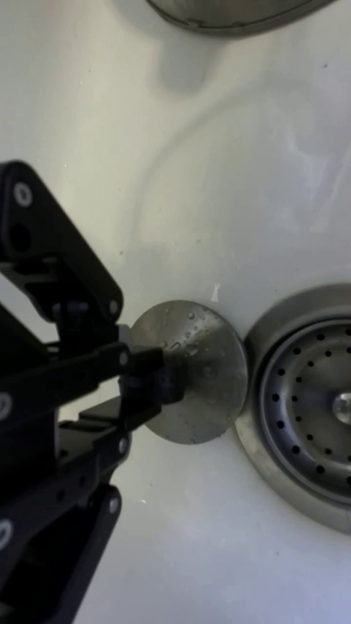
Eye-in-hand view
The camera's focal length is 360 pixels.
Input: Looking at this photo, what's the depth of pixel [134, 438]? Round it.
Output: Approximately 22 cm
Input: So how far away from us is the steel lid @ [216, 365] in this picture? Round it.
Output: Approximately 18 cm
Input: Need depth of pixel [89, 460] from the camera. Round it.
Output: Approximately 10 cm
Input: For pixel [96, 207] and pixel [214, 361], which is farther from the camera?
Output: Pixel [96, 207]
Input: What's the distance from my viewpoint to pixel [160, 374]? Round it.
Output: Approximately 16 cm
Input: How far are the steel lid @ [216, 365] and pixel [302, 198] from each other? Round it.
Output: Approximately 9 cm
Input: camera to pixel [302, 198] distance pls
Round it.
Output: Approximately 16 cm
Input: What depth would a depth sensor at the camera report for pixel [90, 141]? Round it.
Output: Approximately 23 cm
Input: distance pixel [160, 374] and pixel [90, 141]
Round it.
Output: Approximately 16 cm
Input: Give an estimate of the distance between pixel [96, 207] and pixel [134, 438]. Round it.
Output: Approximately 15 cm
